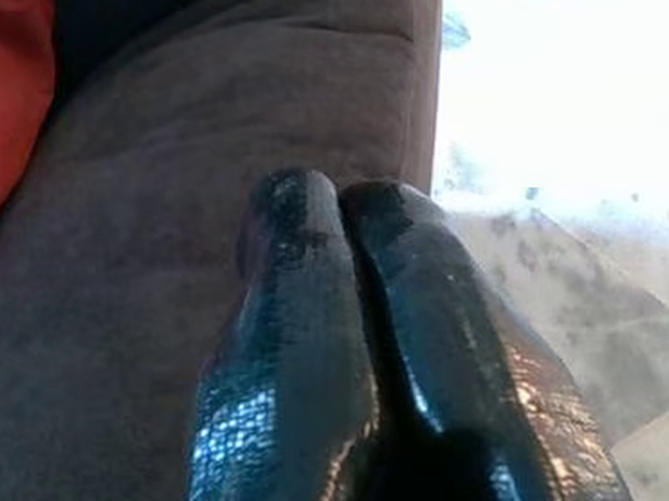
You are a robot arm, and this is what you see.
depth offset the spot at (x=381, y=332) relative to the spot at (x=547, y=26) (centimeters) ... -115.8
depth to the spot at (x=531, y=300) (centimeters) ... 90.3
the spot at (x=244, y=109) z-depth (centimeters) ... 36.9
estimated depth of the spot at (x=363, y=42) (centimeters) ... 42.6
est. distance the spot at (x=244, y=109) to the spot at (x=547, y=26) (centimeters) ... 99.1
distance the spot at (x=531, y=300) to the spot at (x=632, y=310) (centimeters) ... 11.1
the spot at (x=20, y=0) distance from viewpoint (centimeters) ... 43.3
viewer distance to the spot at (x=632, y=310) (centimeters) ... 87.5
